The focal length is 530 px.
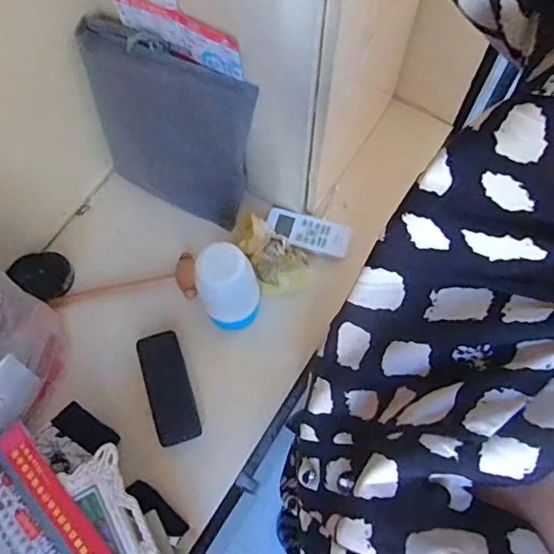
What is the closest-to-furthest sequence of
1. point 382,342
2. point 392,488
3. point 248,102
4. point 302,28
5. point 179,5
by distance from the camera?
point 392,488 → point 382,342 → point 302,28 → point 179,5 → point 248,102

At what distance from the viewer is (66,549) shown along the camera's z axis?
58.1cm

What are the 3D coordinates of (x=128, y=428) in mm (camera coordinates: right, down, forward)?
(-195, 200, 691)

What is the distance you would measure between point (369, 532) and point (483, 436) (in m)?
0.058

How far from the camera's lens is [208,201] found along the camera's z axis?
82.5 centimetres

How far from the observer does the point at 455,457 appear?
0.633 ft

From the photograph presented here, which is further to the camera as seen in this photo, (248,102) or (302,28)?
(248,102)

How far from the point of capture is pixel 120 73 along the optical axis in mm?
661

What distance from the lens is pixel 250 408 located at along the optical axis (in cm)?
72.9

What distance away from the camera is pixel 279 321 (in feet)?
2.449

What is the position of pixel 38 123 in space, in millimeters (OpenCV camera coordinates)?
(-356, -229, 785)

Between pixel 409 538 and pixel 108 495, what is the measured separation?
1.547 feet

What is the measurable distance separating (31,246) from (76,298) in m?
0.124

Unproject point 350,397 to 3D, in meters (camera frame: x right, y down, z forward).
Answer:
(0.035, 0.058, 0.253)

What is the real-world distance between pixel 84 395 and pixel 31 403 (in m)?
0.064

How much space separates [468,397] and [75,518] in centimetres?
53.2

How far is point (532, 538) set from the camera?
0.614 feet

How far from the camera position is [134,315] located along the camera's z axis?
2.451ft

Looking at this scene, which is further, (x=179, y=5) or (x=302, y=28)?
(x=179, y=5)

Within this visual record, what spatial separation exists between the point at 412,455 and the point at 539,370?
5.6 centimetres

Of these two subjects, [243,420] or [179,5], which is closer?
[179,5]

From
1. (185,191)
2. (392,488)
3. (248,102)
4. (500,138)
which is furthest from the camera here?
(185,191)

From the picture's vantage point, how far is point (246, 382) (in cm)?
73.8
